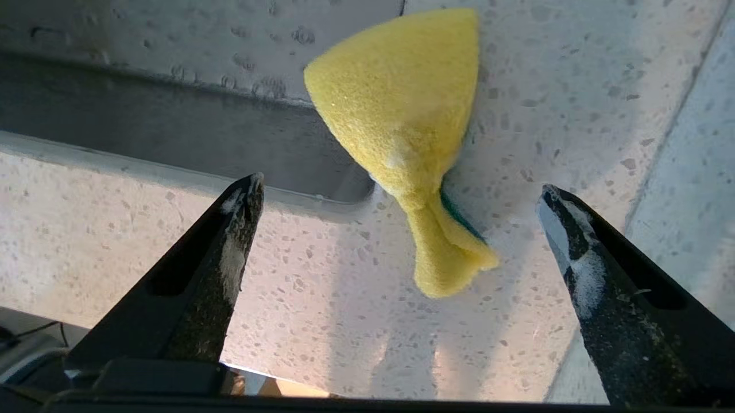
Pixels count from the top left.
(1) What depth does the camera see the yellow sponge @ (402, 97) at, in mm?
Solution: Around 121 mm
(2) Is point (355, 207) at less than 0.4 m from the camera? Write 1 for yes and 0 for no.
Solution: 1
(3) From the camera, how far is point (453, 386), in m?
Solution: Around 0.185 m
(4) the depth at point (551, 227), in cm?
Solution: Around 11.1 cm
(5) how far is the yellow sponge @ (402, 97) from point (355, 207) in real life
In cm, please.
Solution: Around 6.0 cm
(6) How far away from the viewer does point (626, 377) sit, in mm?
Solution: Around 77 mm
